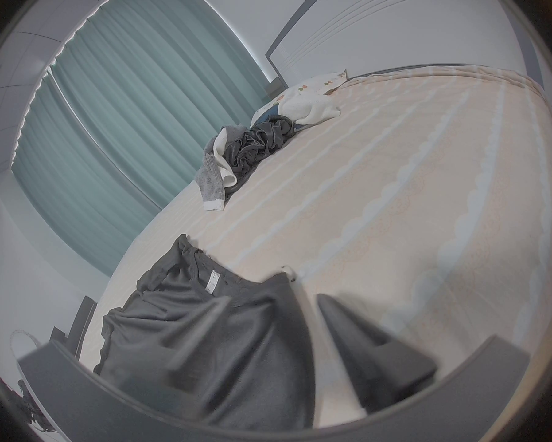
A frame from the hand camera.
The point at (132, 282) — depth? In mm, please. Digits only.
403
I'd like the distance from the camera to the point at (171, 140). In mm, please. Digits only.
1222
does the camera sit more than 3000 millimeters from the point at (180, 109)
Answer yes or no.
no
What is the distance between the camera and the point at (311, 146)? In mm, please. Digits only.
308
Need depth of the point at (313, 170) from the camera. In mm, please. Digits only.
242
Quick one: the point at (152, 104) or the point at (154, 267), which is farther out from the camera?
point at (152, 104)
Tell me how far it is between the point at (152, 104) and the point at (132, 282). In mm, please. Digits only.
1533
